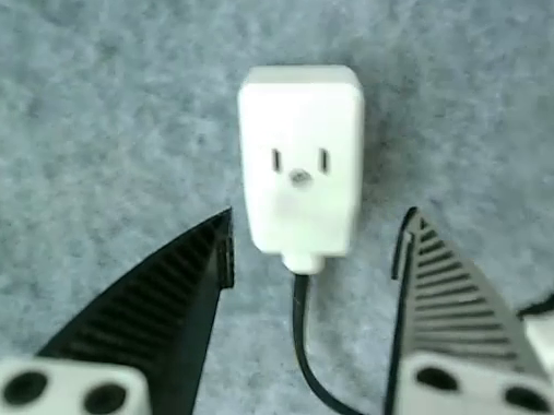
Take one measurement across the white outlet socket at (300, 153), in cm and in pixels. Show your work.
True span ≈ 4.9 cm
Opposite edges: (300, 67), (300, 251)
Apparent span = 251 - 67 = 184 px
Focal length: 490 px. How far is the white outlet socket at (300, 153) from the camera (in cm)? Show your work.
Distance = focal length · true span / apparent span = 490 · 4.9 / 184 = 13.0 cm
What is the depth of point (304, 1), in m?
0.125
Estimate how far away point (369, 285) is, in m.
0.167
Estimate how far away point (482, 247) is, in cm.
16.0
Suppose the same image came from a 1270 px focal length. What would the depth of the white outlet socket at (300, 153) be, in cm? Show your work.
Distance = focal length · true span / apparent span = 1270 · 4.9 / 184 = 33.8 cm
